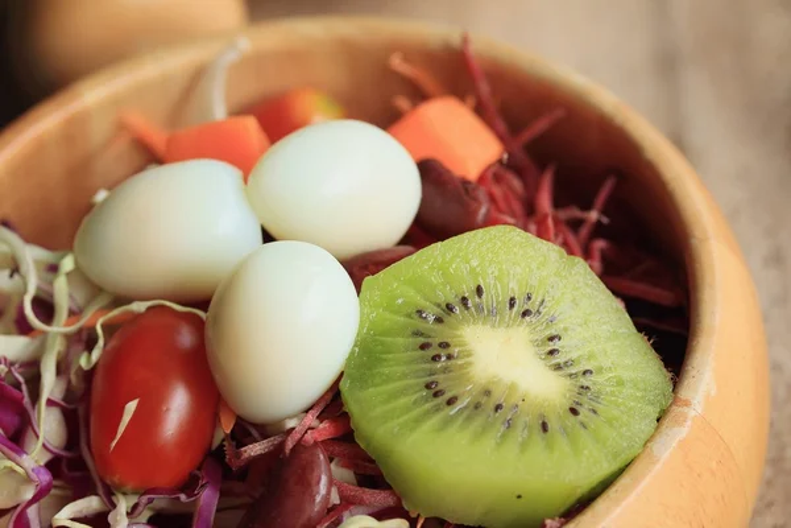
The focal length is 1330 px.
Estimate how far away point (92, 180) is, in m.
0.259
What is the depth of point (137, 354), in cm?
20.7
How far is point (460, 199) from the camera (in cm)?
22.1
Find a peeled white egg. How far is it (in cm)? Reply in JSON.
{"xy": [169, 232], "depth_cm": 21.3}
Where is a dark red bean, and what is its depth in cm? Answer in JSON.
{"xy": [450, 202], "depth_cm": 22.2}
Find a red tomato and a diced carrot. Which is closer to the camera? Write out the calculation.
Red tomato: pixel (161, 405), depth ≈ 20.2 cm
Diced carrot: pixel (448, 136), depth ≈ 24.7 cm
Compare the depths: 20.2 < 24.7
Answer: red tomato
